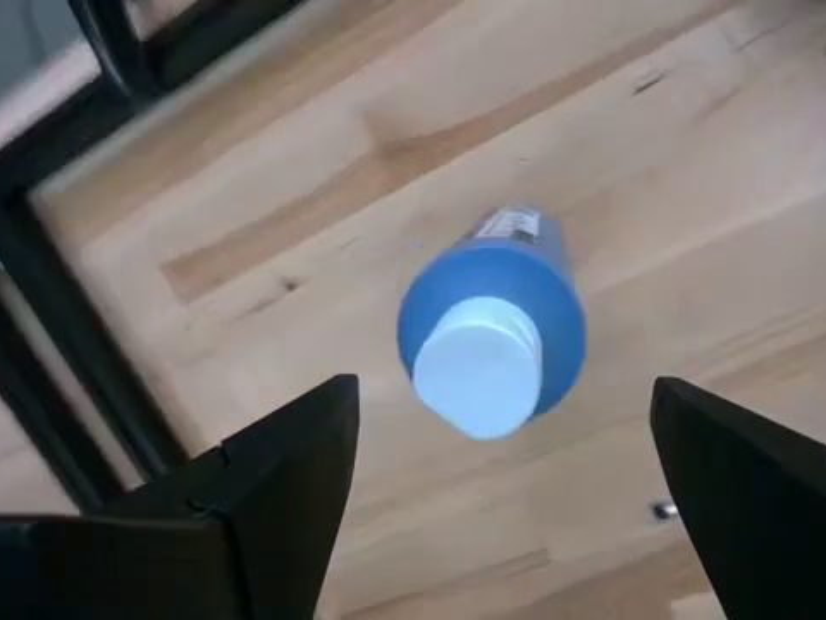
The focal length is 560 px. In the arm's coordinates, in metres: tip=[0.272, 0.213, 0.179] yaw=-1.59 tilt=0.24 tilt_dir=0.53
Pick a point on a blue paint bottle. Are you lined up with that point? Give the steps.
Blue paint bottle: at (491, 321)
Going straight down, the gripper lands at: (507, 401)
Error right in the image: about -0.003 m
Error up in the image: about 0.017 m
Image right, in the arm's axes = (cos(yaw), sin(yaw)) = (cos(-1.59), sin(-1.59)) = (-0.019, -1.000)
Image up, in the arm's axes = (-sin(yaw), cos(yaw)) = (1.000, -0.019)
Move = error right * image right + error up * image up = -0.003 * (-0.019, -1.000) + 0.017 * (1.000, -0.019) = (0.017, 0.003) m
Goal = tip + move = (0.272, 0.213) + (0.017, 0.003) = (0.289, 0.216) m
Length of the move = sqrt(0.017^2 + 0.003^2) = 0.017 m
Lined up (within 0.02 m)? 0.017 < 0.02, so yes
